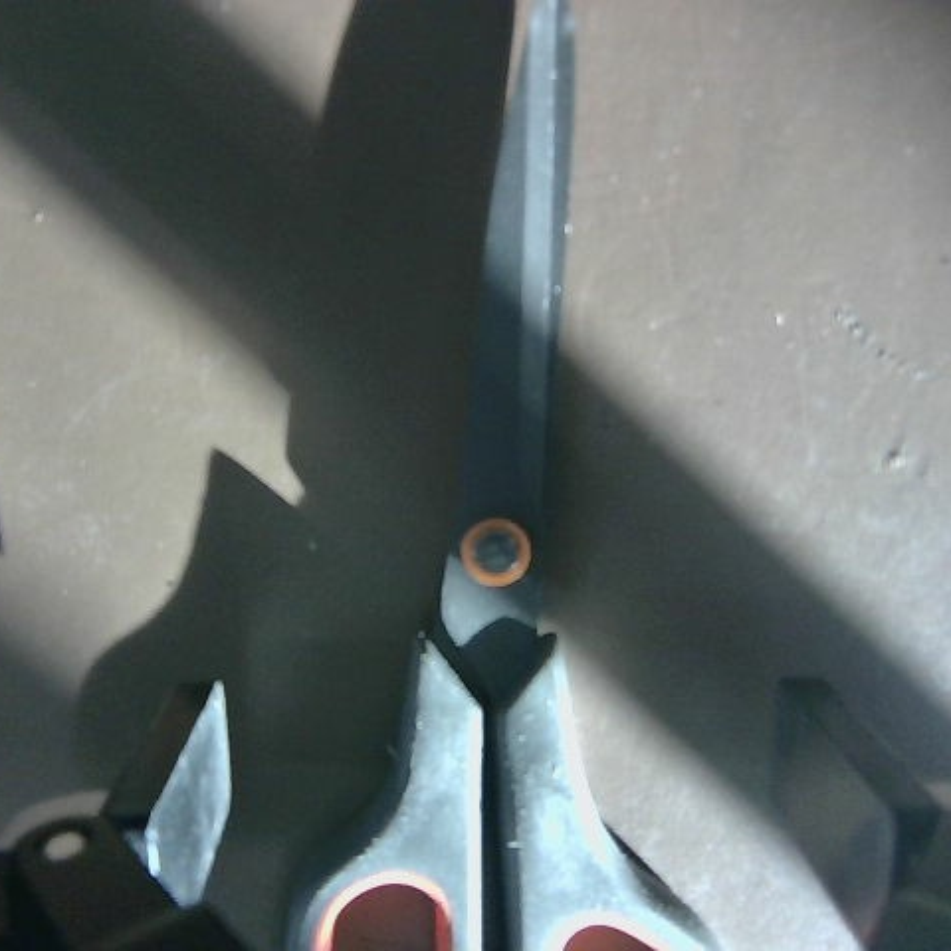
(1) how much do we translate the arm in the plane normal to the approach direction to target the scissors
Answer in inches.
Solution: It needs 0.1 in left and 0.8 in down.
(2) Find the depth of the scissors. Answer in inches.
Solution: The scissors sit about 5.8 in away.
